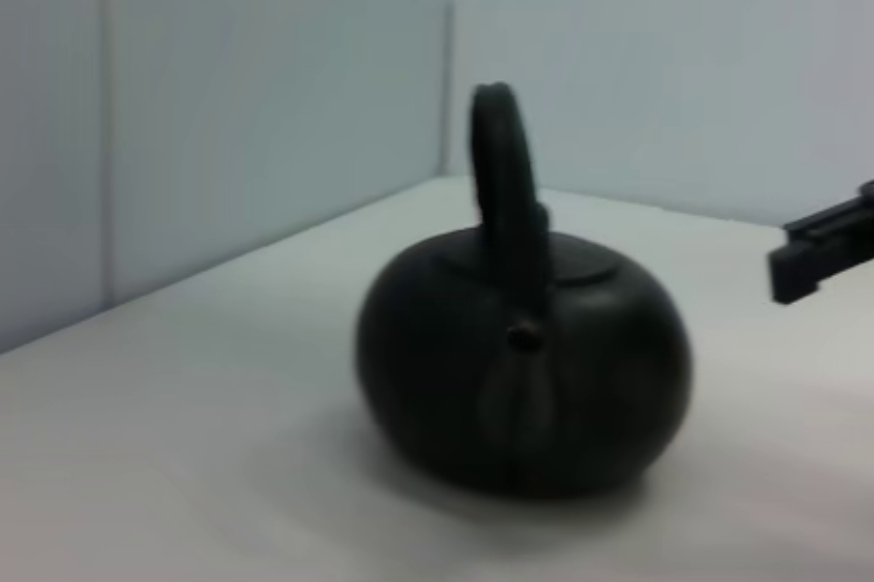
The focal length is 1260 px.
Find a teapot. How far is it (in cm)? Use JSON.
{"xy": [522, 361], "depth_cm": 40.7}
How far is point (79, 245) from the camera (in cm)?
66.7
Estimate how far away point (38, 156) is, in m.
0.63
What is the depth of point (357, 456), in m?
0.52
